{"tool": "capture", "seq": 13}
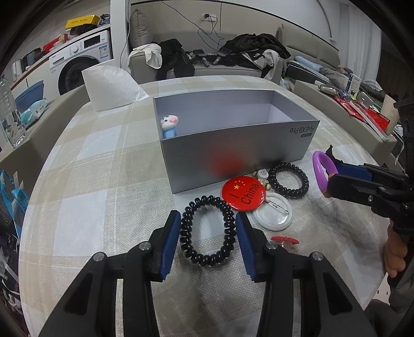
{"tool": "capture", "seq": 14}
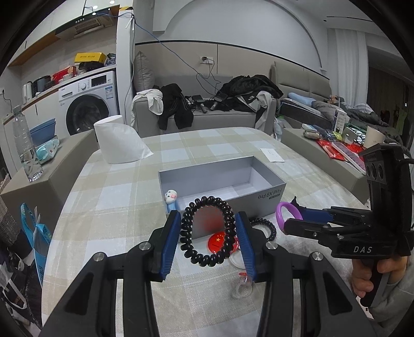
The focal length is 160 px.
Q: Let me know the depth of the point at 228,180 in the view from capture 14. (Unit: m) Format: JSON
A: {"result_m": 0.303}
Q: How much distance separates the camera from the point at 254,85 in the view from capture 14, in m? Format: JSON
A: {"result_m": 1.340}
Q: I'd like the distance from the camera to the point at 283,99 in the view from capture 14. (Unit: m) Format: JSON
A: {"result_m": 1.896}
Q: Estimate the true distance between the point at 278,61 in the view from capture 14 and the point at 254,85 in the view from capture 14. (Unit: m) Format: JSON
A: {"result_m": 1.100}
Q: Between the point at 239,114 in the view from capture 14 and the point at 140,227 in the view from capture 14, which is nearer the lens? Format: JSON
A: {"result": "point at 140,227 in the view from capture 14"}
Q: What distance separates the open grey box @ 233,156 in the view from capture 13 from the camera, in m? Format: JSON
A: {"result_m": 0.140}
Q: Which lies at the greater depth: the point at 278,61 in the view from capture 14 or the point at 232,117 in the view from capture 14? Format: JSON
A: {"result": "point at 278,61 in the view from capture 14"}
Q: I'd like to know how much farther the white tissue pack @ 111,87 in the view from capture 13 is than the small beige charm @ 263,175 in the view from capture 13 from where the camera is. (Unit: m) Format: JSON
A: {"result_m": 0.112}
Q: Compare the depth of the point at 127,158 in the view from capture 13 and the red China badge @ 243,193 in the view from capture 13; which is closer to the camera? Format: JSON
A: {"result": "red China badge @ 243,193 in the view from capture 13"}
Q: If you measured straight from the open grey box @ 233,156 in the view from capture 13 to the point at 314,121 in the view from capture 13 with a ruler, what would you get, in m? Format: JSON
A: {"result_m": 0.111}
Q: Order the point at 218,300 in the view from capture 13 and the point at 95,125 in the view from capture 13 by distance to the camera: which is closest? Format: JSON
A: {"result": "point at 218,300 in the view from capture 13"}
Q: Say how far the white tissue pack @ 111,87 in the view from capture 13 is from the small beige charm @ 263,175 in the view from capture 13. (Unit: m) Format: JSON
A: {"result_m": 0.354}
